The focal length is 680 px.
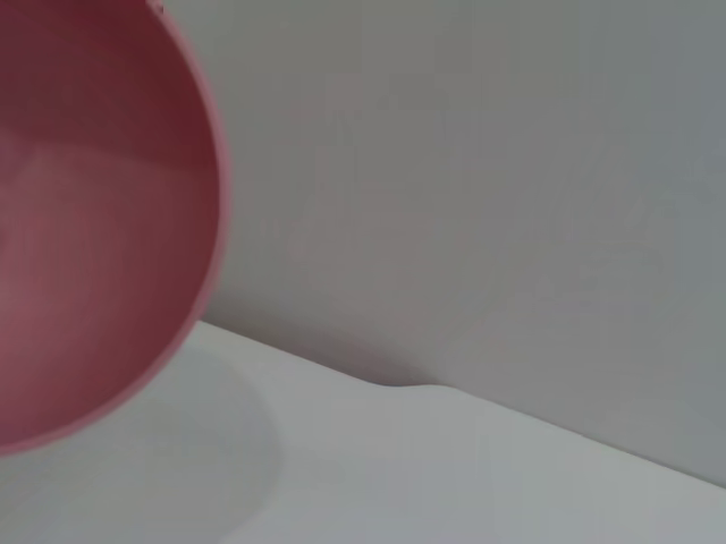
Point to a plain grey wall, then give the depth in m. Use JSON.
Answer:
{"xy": [511, 170], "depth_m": 0.364}

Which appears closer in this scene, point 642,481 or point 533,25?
point 533,25

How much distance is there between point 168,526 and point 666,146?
0.303 meters

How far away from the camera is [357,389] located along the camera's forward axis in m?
0.440

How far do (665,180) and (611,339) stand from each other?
0.352ft

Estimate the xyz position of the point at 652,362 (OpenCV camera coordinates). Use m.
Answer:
(0.169, 0.053, 0.415)

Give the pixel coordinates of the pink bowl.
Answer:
(92, 226)

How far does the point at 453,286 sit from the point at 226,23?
0.194m

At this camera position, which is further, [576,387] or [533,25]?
[576,387]

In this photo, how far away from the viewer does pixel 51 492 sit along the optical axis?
328mm

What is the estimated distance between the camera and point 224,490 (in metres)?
0.356

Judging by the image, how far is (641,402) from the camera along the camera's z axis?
435 mm

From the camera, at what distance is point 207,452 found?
37.0 cm

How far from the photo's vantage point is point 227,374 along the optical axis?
41.8 centimetres

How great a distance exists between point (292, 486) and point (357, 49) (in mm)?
231

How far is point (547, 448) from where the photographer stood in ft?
1.473

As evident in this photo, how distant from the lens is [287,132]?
0.381 m

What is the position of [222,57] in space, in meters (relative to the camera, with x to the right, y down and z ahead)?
(-0.078, -0.114, 0.365)
